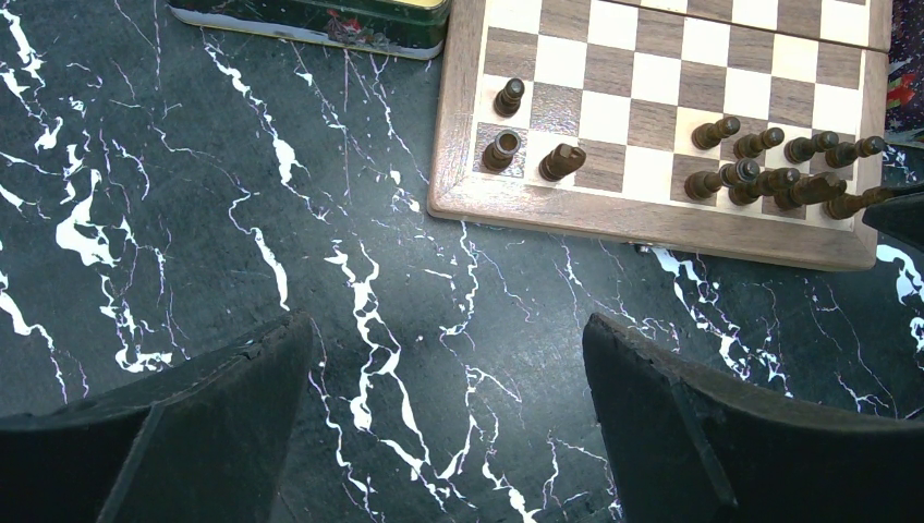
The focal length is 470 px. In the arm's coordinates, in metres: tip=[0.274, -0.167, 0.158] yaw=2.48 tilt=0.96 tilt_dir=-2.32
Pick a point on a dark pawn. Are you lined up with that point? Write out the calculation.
Dark pawn: pixel (710, 133)
Spot straight below the gripper: (422, 313)
Error right in the picture ≈ 0.167 m
Error up in the picture ≈ 0.105 m
Picture right, in the arm's axes = (cos(yaw), sin(yaw)) = (cos(2.48), sin(2.48)) = (-0.789, 0.614)
Picture up, in the arm's axes = (-sin(yaw), cos(yaw)) = (-0.614, -0.789)
Move = error right × picture right + error up × picture up = 0.167 × (-0.789, 0.614) + 0.105 × (-0.614, -0.789) = (-0.196, 0.020) m
Target = tip + move = (0.274, -0.167) + (-0.196, 0.020) = (0.078, -0.147) m
Distance to move = √((-0.196)² + 0.020²) = 0.197 m
Lined up (within 0.02 m)? 0.197 ≥ 0.02, so no
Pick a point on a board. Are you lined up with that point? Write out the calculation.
Board: pixel (633, 71)
Spot straight below the gripper: (422, 313)
Error right in the picture ≈ 0.127 m
Error up in the picture ≈ 0.147 m
Picture right, in the arm's axes = (cos(yaw), sin(yaw)) = (cos(2.48), sin(2.48)) = (-0.789, 0.614)
Picture up, in the arm's axes = (-sin(yaw), cos(yaw)) = (-0.614, -0.789)
Move = error right × picture right + error up × picture up = 0.127 × (-0.789, 0.614) + 0.147 × (-0.614, -0.789) = (-0.190, -0.038) m
Target = tip + move = (0.274, -0.167) + (-0.190, -0.038) = (0.084, -0.205) m
Distance to move = √((-0.190)² + (-0.038)²) = 0.194 m
Lined up (within 0.02 m)? 0.194 ≥ 0.02, so no
